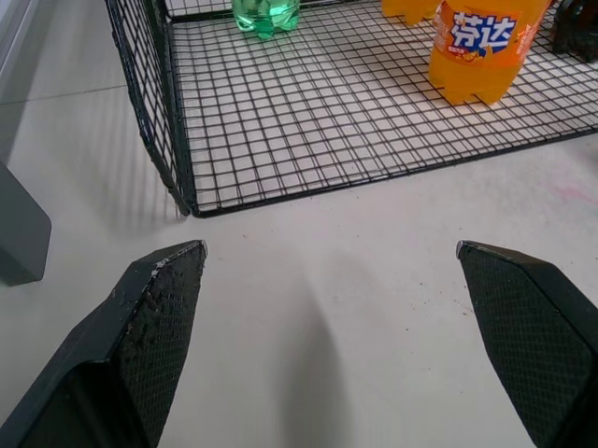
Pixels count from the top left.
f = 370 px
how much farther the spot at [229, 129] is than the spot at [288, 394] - 107 mm.
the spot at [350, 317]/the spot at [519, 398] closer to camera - The spot at [519, 398].
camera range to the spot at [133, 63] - 130 mm.
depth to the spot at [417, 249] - 179 mm.
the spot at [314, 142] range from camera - 234 mm.
